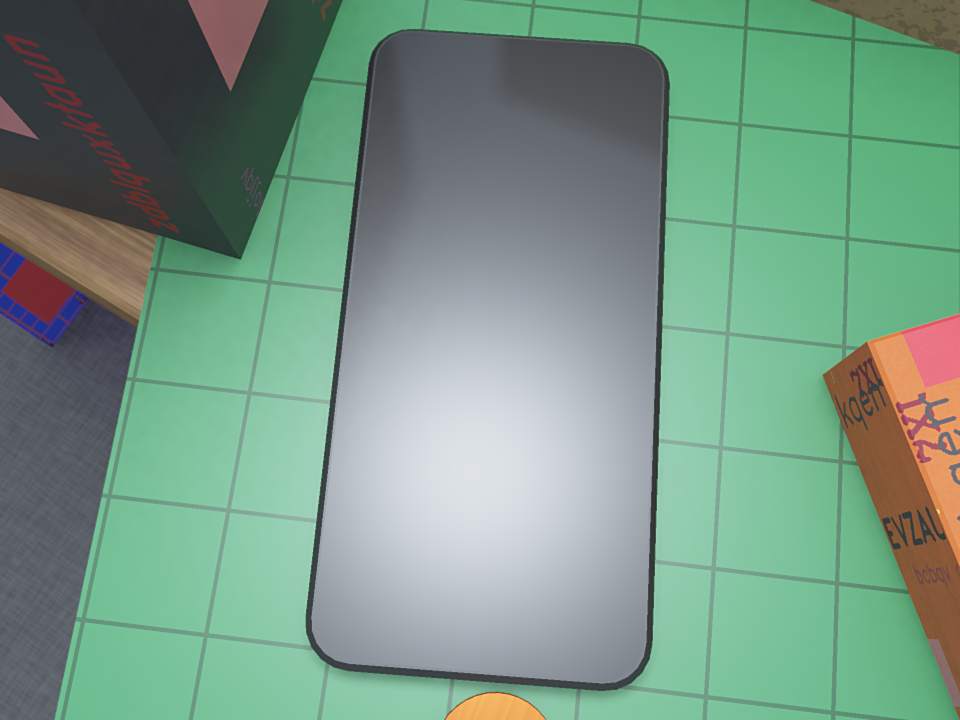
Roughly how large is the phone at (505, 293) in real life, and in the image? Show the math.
Actual span ≈ 14.3 cm
Opposite edges: (475, 680), (525, 36)
Span in the image = sqrt((525 - 475)^2 + (680 - 36)^2) = 646 px
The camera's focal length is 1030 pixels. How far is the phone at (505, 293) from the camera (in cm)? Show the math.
Distance = focal length * actual span / span in the image = 1030 * 14.3 / 646 = 22.8 cm
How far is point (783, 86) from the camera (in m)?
0.245
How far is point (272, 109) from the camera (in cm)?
22.4
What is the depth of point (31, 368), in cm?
95.8
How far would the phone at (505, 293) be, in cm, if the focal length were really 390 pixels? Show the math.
Distance = focal length * actual span / span in the image = 390 * 14.3 / 646 = 8.6 cm
